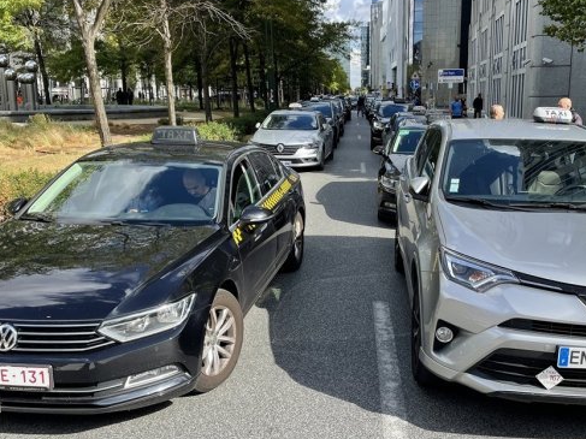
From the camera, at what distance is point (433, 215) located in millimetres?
4346

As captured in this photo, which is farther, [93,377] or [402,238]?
[402,238]

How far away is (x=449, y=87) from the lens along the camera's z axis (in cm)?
7827

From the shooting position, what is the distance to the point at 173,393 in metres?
3.72

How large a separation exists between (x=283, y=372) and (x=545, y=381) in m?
1.85

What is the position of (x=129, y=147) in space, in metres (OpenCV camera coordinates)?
(-1.48, -0.66, 5.98)

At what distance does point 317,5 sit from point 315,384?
35183mm

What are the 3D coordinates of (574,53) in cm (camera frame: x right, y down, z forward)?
(1260, -744, 2794)

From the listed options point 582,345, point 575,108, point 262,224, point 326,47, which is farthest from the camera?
point 326,47

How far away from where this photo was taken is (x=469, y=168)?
481cm

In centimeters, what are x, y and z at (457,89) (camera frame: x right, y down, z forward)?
(2046, -1614, 7856)

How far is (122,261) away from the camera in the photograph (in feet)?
13.3

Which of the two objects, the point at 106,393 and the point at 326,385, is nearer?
the point at 106,393

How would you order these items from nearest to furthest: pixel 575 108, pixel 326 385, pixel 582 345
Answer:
pixel 582 345 < pixel 326 385 < pixel 575 108

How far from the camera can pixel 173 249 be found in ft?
13.9

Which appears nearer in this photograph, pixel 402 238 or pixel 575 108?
pixel 402 238

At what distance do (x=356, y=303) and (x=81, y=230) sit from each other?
256cm

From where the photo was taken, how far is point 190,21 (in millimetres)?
23276

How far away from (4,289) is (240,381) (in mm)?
1578

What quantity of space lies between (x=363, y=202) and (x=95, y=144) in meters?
11.5

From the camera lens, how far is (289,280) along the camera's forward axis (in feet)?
22.3

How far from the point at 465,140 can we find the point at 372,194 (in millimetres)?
7783

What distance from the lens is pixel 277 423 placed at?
3.81 m
